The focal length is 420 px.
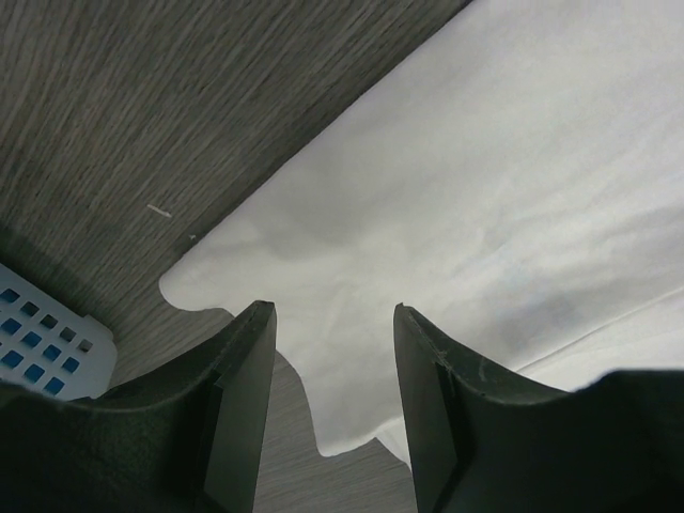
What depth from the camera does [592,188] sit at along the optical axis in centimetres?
14.7

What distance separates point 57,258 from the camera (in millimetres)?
213

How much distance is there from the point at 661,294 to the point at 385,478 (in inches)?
8.39

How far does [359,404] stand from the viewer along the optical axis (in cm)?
20.7

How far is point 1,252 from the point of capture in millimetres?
217

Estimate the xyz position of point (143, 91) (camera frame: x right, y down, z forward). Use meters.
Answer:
(-0.073, -0.062, 0.153)

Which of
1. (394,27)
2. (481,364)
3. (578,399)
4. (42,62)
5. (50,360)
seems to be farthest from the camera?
(50,360)

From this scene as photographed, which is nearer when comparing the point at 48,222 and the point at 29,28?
the point at 29,28

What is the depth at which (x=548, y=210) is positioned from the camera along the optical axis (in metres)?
0.155

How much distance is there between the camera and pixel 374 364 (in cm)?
21.5

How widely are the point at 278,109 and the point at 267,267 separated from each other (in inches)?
2.72

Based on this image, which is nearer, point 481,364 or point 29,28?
point 481,364

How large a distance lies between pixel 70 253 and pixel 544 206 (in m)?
0.220

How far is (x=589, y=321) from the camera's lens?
18.0cm

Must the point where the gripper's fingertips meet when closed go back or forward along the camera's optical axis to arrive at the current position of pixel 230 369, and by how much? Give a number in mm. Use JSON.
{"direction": "back", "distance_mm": 62}

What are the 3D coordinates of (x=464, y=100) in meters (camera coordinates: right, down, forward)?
(0.040, -0.052, 0.137)

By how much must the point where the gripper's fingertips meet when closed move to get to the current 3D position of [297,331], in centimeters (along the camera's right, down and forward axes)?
(-2.0, 1.9, 6.7)

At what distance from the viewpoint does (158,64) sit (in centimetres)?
14.6

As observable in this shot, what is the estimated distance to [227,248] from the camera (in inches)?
6.83

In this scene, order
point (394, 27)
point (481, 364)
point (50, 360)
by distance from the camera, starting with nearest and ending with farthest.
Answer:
1. point (481, 364)
2. point (394, 27)
3. point (50, 360)

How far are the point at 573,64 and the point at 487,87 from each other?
0.082 ft

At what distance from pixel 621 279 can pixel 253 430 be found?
15.1cm

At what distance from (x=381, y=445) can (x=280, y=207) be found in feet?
0.591

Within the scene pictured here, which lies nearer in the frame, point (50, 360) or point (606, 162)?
point (606, 162)

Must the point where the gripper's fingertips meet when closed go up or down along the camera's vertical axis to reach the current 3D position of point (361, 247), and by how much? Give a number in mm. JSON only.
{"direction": "up", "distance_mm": 23}

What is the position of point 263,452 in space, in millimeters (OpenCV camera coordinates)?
(-57, 139, 299)

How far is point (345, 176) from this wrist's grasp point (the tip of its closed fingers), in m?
0.051
